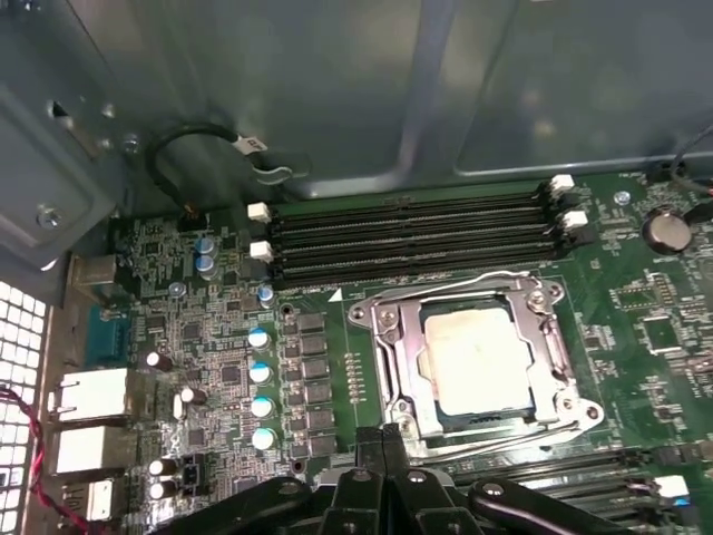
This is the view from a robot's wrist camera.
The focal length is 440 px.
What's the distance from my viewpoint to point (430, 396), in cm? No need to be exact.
18 cm.
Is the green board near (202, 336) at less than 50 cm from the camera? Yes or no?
Yes.
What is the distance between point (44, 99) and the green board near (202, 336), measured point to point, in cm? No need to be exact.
11 cm.
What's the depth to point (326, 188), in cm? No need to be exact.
22 cm.
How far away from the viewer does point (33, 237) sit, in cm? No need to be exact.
14 cm.
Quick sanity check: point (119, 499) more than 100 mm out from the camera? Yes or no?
Yes.
